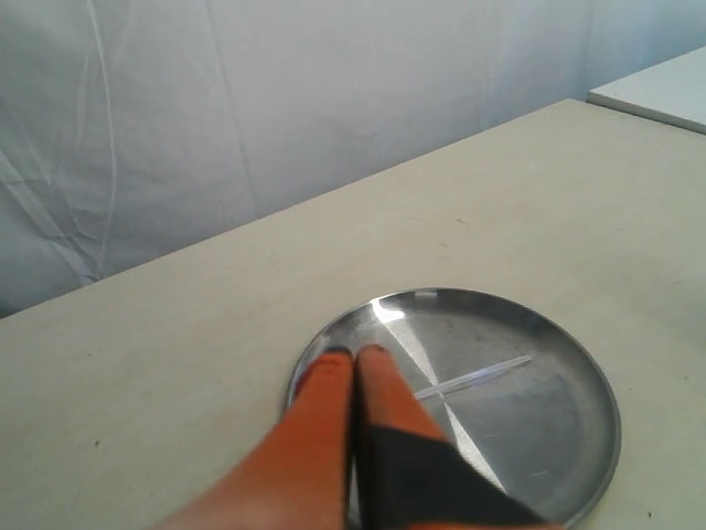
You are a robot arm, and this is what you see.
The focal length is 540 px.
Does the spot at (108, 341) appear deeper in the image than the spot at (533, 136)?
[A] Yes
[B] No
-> [B] No
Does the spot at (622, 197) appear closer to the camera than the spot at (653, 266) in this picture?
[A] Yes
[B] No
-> [B] No
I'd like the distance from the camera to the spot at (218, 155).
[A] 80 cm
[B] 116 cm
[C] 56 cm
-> [A] 80 cm
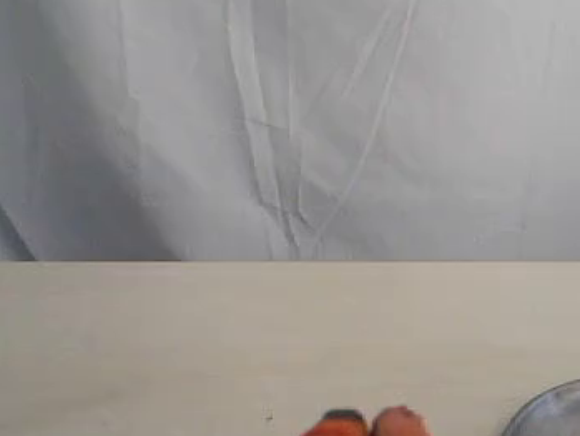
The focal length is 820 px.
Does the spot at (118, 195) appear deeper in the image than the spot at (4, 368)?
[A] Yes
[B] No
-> [A] Yes
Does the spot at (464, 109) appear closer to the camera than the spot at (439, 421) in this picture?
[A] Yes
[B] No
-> [B] No
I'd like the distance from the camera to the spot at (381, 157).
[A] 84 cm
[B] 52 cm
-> [A] 84 cm
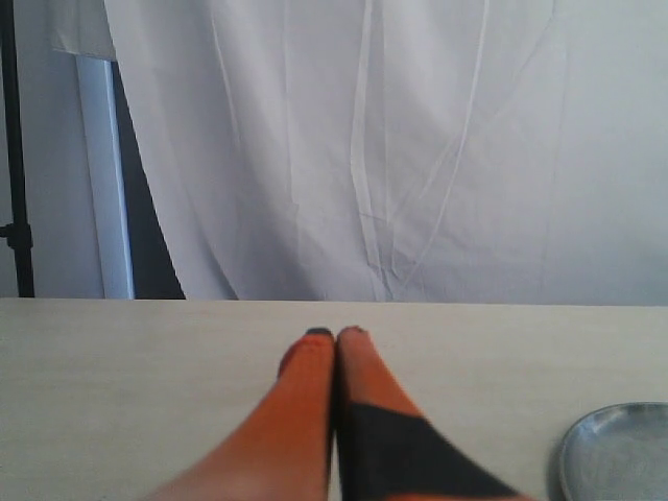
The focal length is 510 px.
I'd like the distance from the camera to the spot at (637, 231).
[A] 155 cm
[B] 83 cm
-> [B] 83 cm
